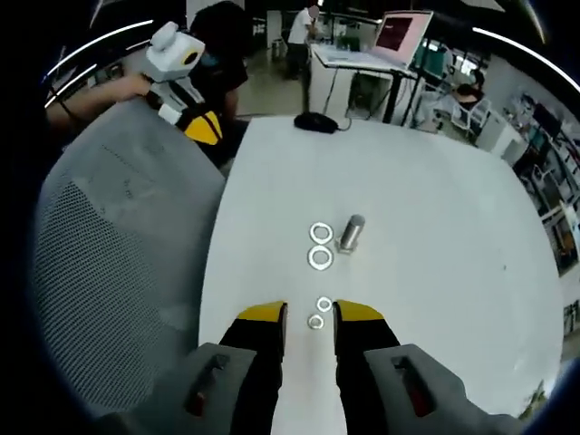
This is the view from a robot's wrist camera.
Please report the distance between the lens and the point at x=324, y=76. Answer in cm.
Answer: 164.1 centimetres
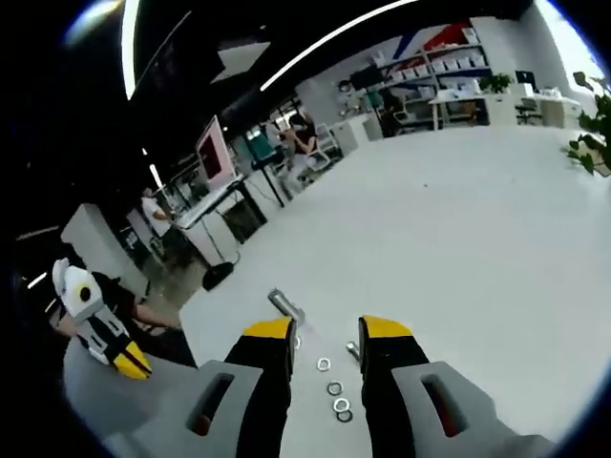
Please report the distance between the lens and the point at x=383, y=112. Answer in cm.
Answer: 365.9 centimetres
